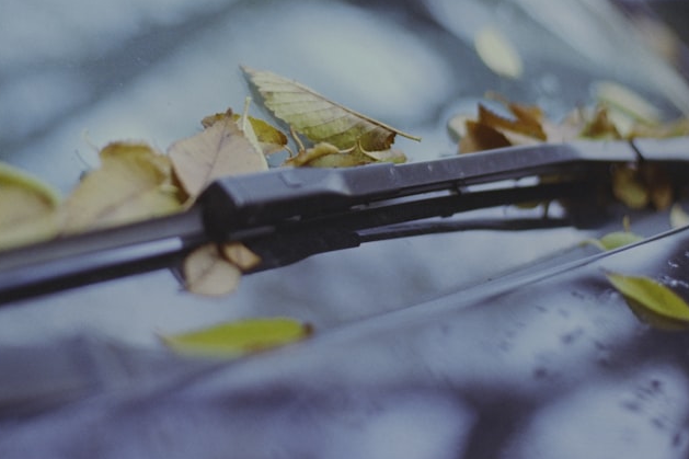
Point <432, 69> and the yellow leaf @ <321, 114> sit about 75 millimeters from each other.
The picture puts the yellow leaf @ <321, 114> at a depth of 582 millimeters.
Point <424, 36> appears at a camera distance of 649 millimeters.
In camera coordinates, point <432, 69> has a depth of 636 millimeters.
